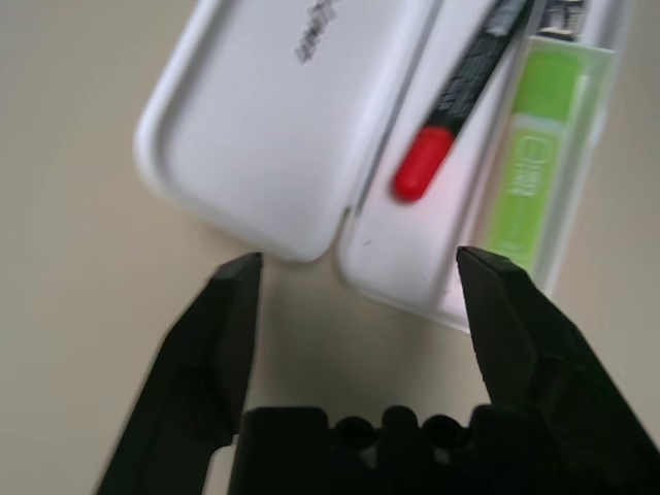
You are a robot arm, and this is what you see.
The depth of the spot at <243, 83> is 139 mm.
The depth gap between the spot at <196, 447> and the farther spot at <404, 229> is 105 mm.
From where the picture was taken, the spot at <286, 431> is about 61 mm away.
The spot at <307, 413> sits 64 mm from the camera.
The straight-line distance between the spot at <286, 431> and the spot at <404, 229> is 129 mm.
The z-distance from the camera to the spot at <141, 135> is 118 mm.
